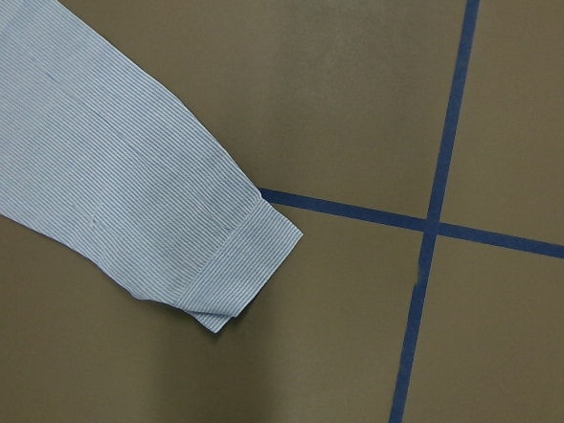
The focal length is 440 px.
**Question:** The spot at pixel x=282, y=23 is how far from the camera? Use millimetres. Leave out the unit.
**Answer:** 356

**Question:** how far is the spot at pixel x=396, y=300 from the cuffs at x=236, y=260 in real life
Use millimetres. Leave out the unit.
**Answer:** 127

**Question:** How far do you reckon the spot at pixel x=437, y=342 is from the spot at pixel x=284, y=150? Use millimetres. Leave out the unit.
**Answer:** 189

**Question:** I need to know if the spot at pixel x=412, y=101 is closer than 200 mm to the camera.
**Answer:** nope

**Question:** What is the distance between the camera and the spot at pixel x=361, y=244? Use millimetres. Leave out the unit.
**Answer:** 345

**Question:** Please report the distance between the lens and the spot at pixel x=437, y=342. Use millimetres. Leave out the unit.
**Answer:** 340

**Question:** the depth at the cuffs at x=236, y=260? Use millimetres. Leave out the unit.
**Answer:** 343

